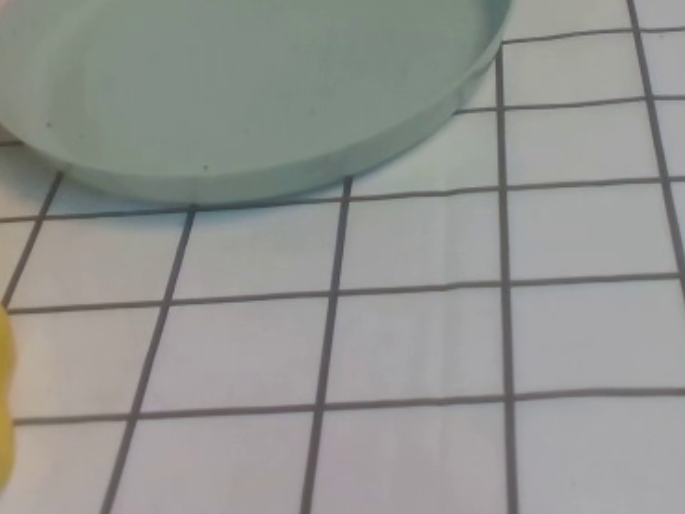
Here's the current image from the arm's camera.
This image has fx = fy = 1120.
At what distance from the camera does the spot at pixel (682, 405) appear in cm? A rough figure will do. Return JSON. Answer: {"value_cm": 26}
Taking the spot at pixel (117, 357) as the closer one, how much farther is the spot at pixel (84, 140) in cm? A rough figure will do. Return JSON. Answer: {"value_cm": 7}
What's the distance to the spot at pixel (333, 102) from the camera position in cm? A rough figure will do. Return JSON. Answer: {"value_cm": 36}
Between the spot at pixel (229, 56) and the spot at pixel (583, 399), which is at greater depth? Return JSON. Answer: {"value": "spot at pixel (229, 56)"}
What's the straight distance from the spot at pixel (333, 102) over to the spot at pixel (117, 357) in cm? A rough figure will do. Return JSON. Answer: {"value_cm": 11}
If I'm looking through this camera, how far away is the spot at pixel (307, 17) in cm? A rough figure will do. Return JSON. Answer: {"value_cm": 40}
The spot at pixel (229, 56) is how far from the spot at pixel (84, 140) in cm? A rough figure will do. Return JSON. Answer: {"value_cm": 6}
